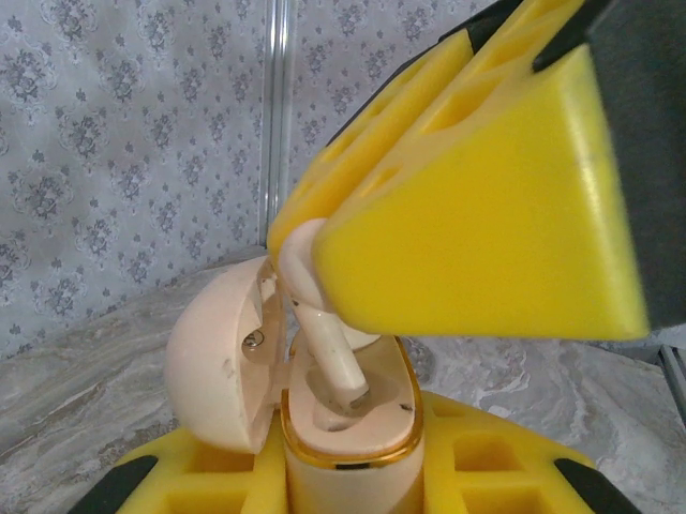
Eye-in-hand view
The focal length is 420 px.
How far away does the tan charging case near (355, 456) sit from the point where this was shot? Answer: 55 mm
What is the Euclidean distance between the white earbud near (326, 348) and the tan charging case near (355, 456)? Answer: 17 mm
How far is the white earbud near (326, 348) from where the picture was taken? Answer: 67 mm
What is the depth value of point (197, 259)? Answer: 741 mm
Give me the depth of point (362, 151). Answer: 78 mm
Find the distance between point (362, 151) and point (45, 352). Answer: 547 mm
